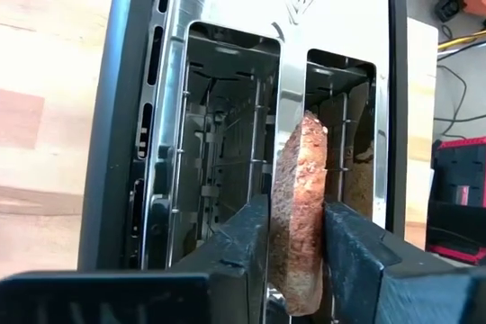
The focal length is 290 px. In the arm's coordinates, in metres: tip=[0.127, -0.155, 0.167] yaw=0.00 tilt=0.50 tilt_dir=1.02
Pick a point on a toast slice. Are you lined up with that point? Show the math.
Toast slice: pixel (299, 207)
Where the gripper would land: (300, 211)
Error right in the picture ≈ -0.004 m
Error up in the picture ≈ 0.002 m
Picture right, in the arm's axes = (cos(yaw), sin(yaw)) = (cos(0.00), sin(0.00)) = (1.000, 0.000)
Picture up, in the arm's axes = (-sin(yaw), cos(yaw)) = (0.000, 1.000)
Move = error right · picture right + error up · picture up = -0.004 · (1.000, 0.000) + 0.002 · (0.000, 1.000) = (-0.004, 0.002) m
Goal = tip + move = (0.127, -0.155) + (-0.004, 0.002) = (0.123, -0.153) m
Distance to move = √((-0.004)² + 0.002²) = 0.004 m
Lined up (within 0.02 m)? 0.004 < 0.02, so yes
